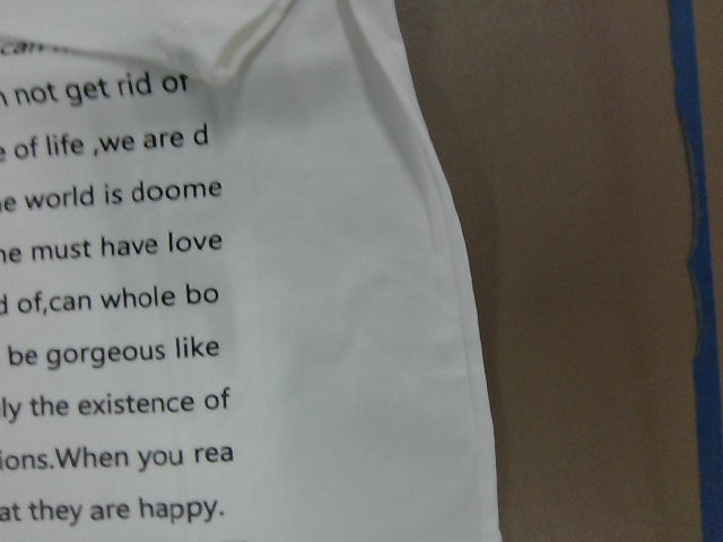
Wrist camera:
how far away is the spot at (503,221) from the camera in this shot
21.4 cm.
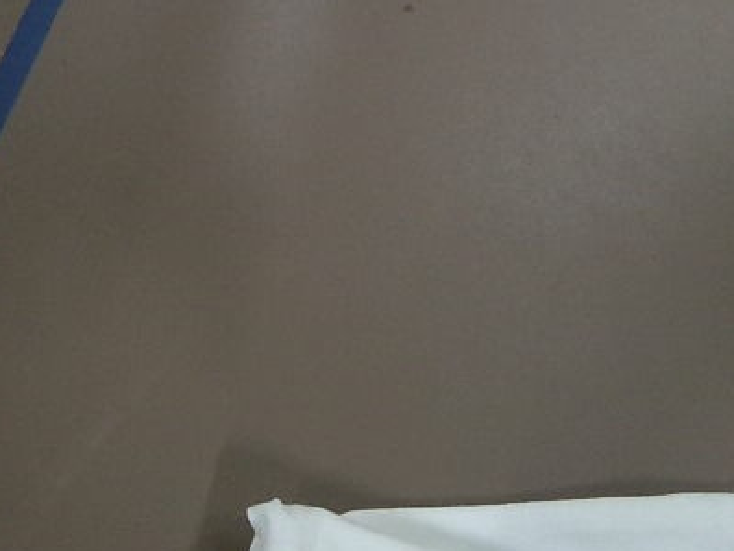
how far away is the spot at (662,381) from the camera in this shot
32.1 cm.
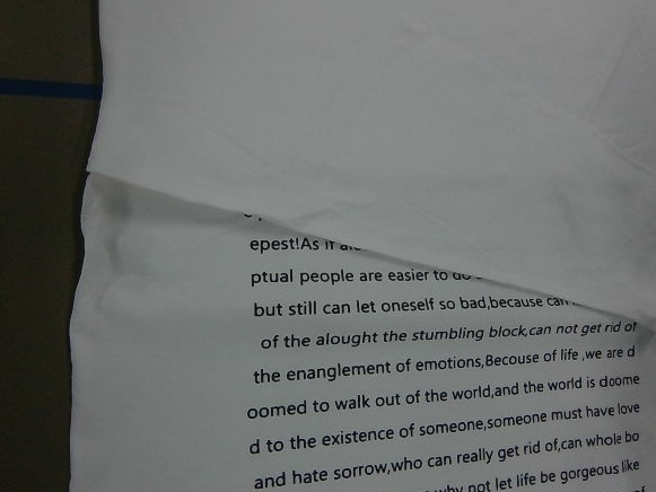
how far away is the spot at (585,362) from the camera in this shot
41.3 cm.
